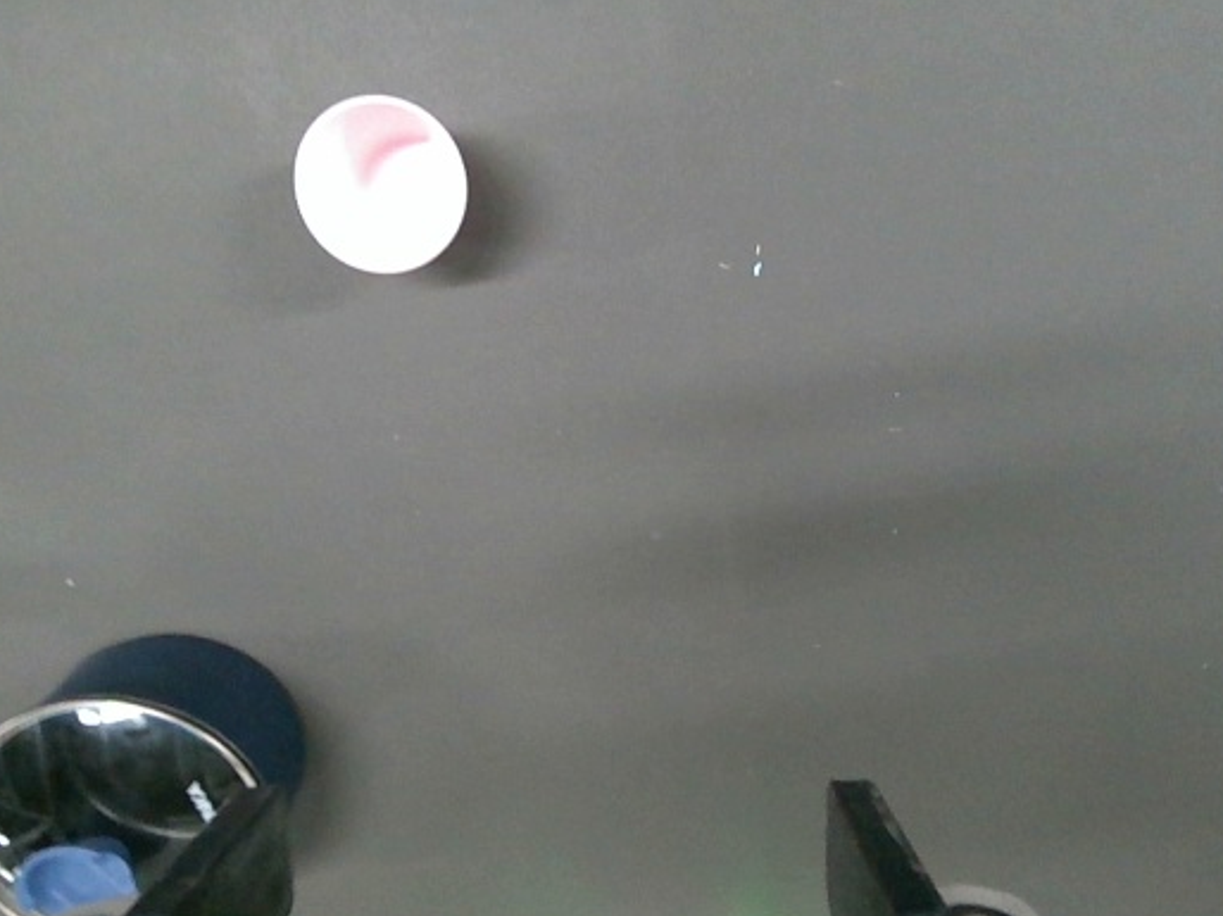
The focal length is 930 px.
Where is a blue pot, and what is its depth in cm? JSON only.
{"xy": [174, 738], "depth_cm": 50.0}
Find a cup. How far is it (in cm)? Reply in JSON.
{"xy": [381, 184], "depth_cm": 48.8}
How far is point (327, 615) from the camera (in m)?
0.57
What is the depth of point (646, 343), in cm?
52.5
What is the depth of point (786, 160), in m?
0.49
